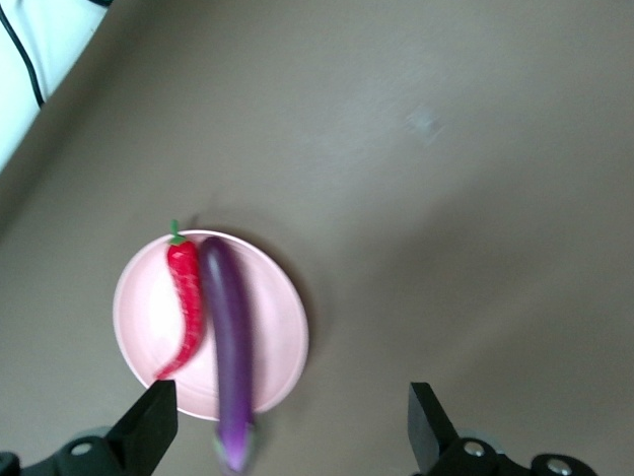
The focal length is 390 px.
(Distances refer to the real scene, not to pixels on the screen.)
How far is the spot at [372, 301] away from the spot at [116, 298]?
25.5 centimetres.
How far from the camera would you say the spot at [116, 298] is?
39.2 centimetres.
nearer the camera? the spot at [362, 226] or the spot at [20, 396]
The spot at [362, 226].
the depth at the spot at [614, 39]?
30.6 centimetres.
